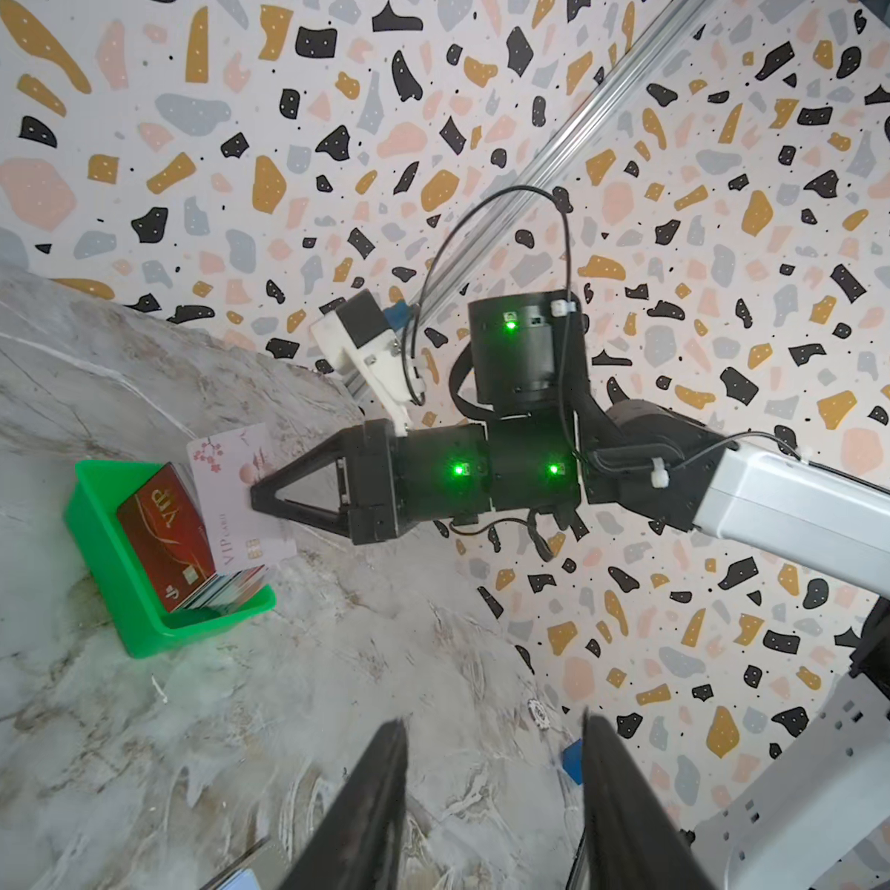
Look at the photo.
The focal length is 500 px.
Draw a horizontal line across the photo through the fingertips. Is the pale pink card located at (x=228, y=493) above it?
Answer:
Yes.
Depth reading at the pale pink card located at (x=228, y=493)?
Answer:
The camera sees the pale pink card located at (x=228, y=493) at a depth of 0.347 m.
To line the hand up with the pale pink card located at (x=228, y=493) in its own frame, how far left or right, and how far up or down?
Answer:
To line the gripper up with the pale pink card located at (x=228, y=493) in its own frame, it should move 0.180 m left and 0.083 m down.
